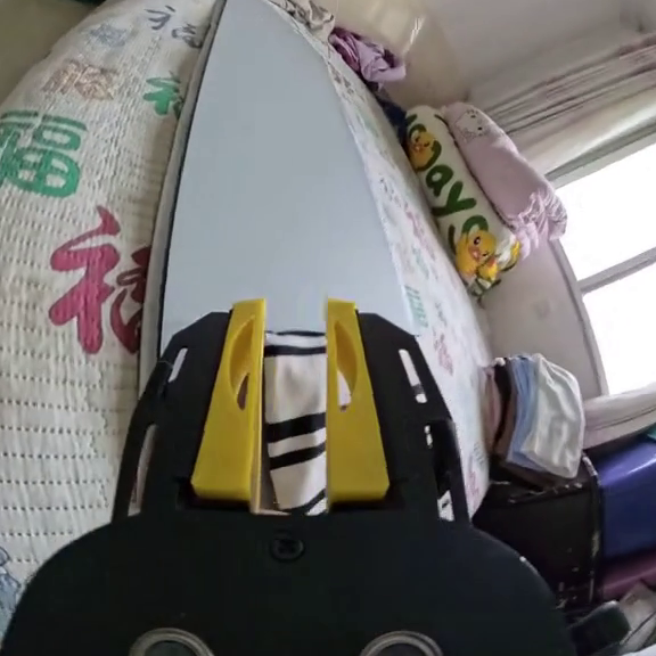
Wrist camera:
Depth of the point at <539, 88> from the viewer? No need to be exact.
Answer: Approximately 1.61 m.
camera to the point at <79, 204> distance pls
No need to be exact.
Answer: Approximately 0.19 m.
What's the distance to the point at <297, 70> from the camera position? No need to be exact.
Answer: Approximately 0.67 m.
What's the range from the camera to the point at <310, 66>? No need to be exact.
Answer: Approximately 0.79 m.
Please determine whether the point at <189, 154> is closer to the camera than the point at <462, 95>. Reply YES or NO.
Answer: YES.
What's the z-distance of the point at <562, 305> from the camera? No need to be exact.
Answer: Approximately 1.68 m.
